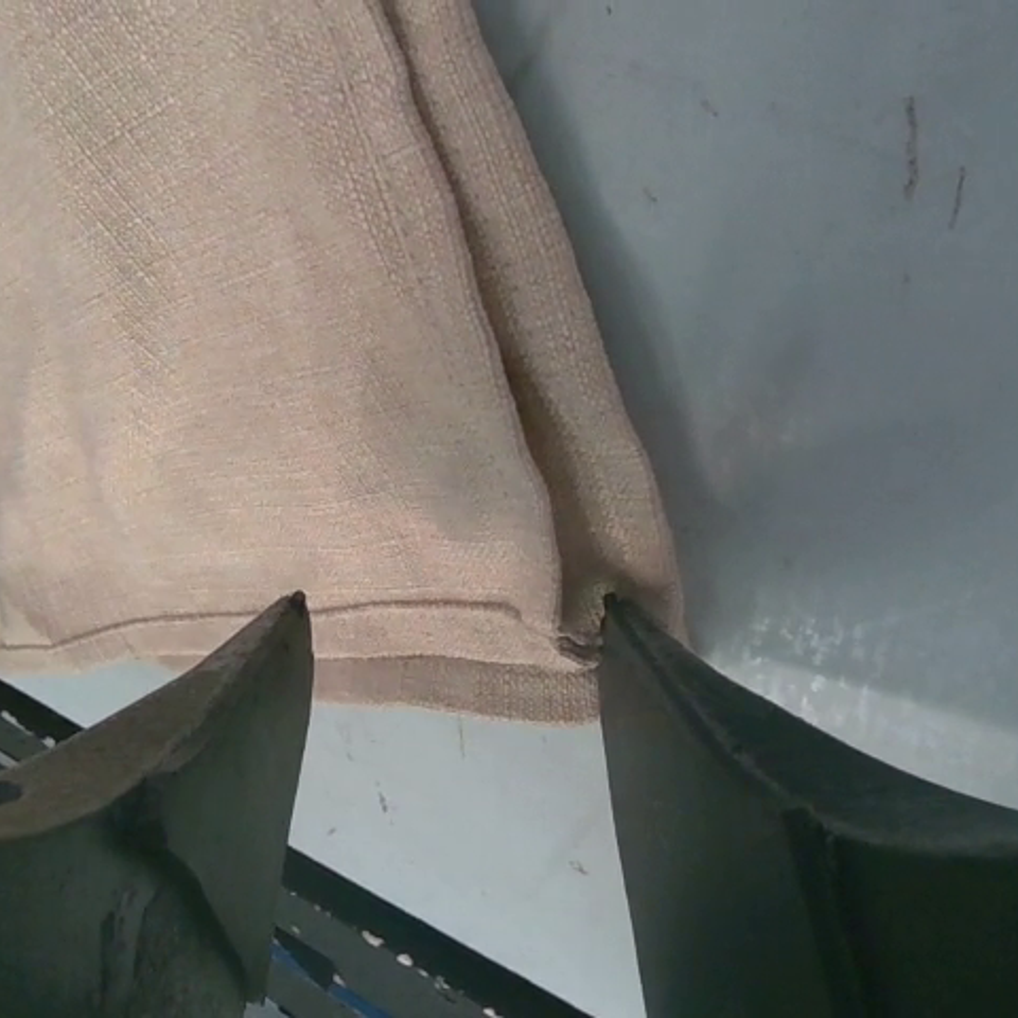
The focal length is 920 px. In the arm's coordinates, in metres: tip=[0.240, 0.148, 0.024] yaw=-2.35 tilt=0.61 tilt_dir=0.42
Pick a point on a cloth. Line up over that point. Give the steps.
Cloth: pixel (134, 253)
Where the gripper would land: (488, 574)
Error right in the picture ≈ -0.074 m
Error up in the picture ≈ 0.041 m
Picture right, in the arm's axes = (cos(yaw), sin(yaw)) = (cos(-2.35), sin(-2.35)) = (-0.703, -0.711)
Picture up, in the arm's axes = (-sin(yaw), cos(yaw)) = (0.711, -0.703)
Move = error right × picture right + error up × picture up = -0.074 × (-0.703, -0.711) + 0.041 × (0.711, -0.703) = (0.081, 0.024) m
Target = tip + move = (0.240, 0.148) + (0.081, 0.024) = (0.321, 0.172) m
Distance to move = √(0.081² + 0.024²) = 0.084 m
Lined up already (within 0.02 m)? 0.084 ≥ 0.02, so no
